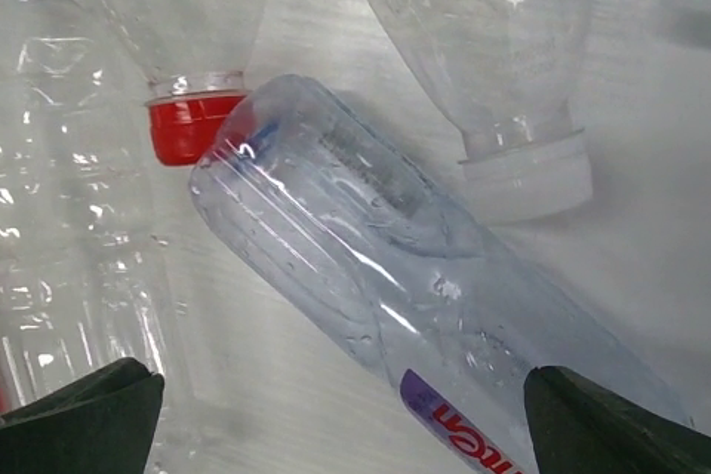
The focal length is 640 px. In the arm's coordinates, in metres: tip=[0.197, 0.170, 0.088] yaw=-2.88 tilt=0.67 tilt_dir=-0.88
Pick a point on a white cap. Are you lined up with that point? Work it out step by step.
White cap: at (528, 182)
Where the gripper would land, going straight down: (415, 285)
Gap right in the image ≈ 0.038 m
Gap up in the image ≈ 0.041 m
Image right, in the arm's axes = (cos(yaw), sin(yaw)) = (cos(-2.88), sin(-2.88)) = (-0.966, -0.259)
Image up, in the arm's axes = (-sin(yaw), cos(yaw)) = (0.259, -0.966)
Move = gap right × image right + gap up × image up = 0.038 × (-0.966, -0.259) + 0.041 × (0.259, -0.966) = (-0.026, -0.049) m
Target = tip + move = (0.197, 0.170) + (-0.026, -0.049) = (0.171, 0.121) m
Length of the move = √((-0.026)² + (-0.049)²) = 0.055 m
Lined up (within 0.02 m)? 0.055 ≥ 0.02, so no
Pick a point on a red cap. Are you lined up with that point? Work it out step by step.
Red cap: at (187, 119)
Where the gripper would land, going straight down: (415, 285)
Gap right in the image ≈ -0.060 m
Gap up in the image ≈ 0.055 m
Image right, in the arm's axes = (cos(yaw), sin(yaw)) = (cos(-2.88), sin(-2.88)) = (-0.966, -0.259)
Image up, in the arm's axes = (-sin(yaw), cos(yaw)) = (0.259, -0.966)
Move = gap right × image right + gap up × image up = -0.060 × (-0.966, -0.259) + 0.055 × (0.259, -0.966) = (0.072, -0.038) m
Target = tip + move = (0.197, 0.170) + (0.072, -0.038) = (0.269, 0.132) m
Length of the move = √(0.072² + (-0.038)²) = 0.081 m
Lined up (within 0.02 m)? 0.081 ≥ 0.02, so no
